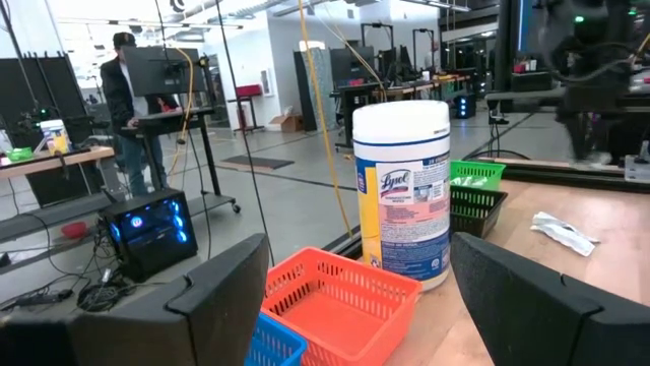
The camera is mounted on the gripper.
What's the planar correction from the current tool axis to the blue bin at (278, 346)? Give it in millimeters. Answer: Left 51 millimeters, then down 160 millimeters
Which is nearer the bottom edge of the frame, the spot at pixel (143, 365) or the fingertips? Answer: The spot at pixel (143, 365)
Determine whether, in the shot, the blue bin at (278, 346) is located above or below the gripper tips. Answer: Below
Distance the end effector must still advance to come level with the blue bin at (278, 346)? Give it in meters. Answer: Roughly 0.112 meters
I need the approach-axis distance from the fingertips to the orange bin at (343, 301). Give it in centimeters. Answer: Roughly 21.2 centimeters
